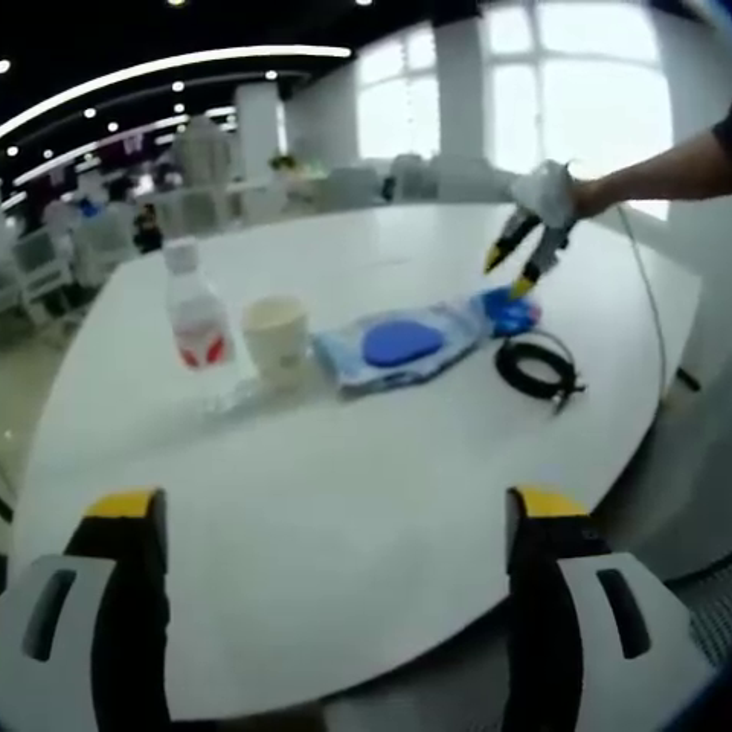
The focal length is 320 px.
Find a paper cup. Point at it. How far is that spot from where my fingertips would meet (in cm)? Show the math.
Where the fingertips would meet: at (324, 483), depth ≈ 12.4 cm
Paper cup: at (276, 324), depth ≈ 30.4 cm
Forward = object depth - fingertip depth = 30.4 - 12.4 = 18.0 cm
Right of the fingertips ≈ -4.8 cm
Down from the fingertips ≈ -8.4 cm
Straight-line distance = √(forward² + right² + down²) = √(18.0² + (-4.8)² + (-8.4)²) = 20.4 cm
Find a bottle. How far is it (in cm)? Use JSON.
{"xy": [194, 305], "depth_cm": 26.3}
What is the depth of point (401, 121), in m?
3.054
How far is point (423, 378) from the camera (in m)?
0.354
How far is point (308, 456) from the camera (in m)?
0.277
